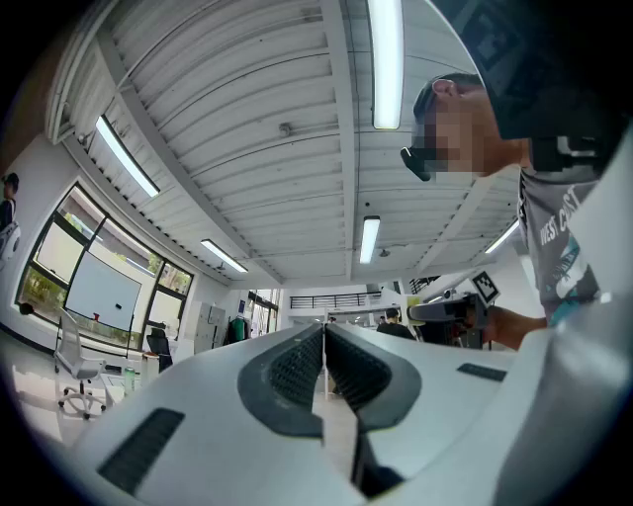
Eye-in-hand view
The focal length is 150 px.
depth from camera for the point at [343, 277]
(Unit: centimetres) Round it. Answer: approximately 414 cm
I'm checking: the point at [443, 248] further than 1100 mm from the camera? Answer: yes
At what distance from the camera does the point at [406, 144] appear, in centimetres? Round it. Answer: approximately 126 cm
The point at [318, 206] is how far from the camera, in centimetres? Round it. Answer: approximately 205 cm
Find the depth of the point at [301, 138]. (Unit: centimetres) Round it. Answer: approximately 127 cm
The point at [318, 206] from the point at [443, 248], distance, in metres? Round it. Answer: approximately 2.80 m
